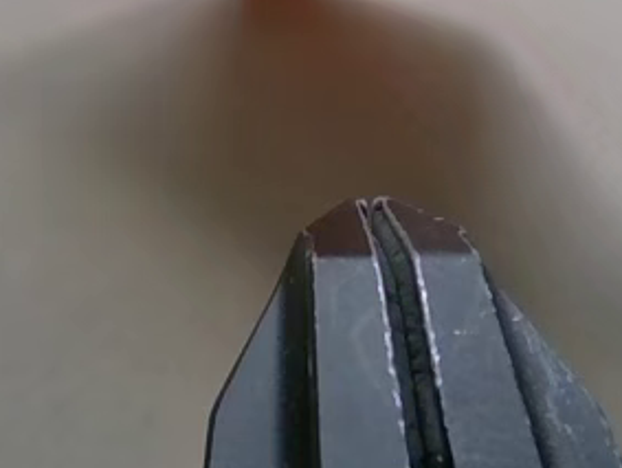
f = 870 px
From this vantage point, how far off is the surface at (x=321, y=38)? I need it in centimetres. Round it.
23

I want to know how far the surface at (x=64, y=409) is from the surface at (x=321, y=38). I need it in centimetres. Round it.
13

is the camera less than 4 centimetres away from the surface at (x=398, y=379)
No.

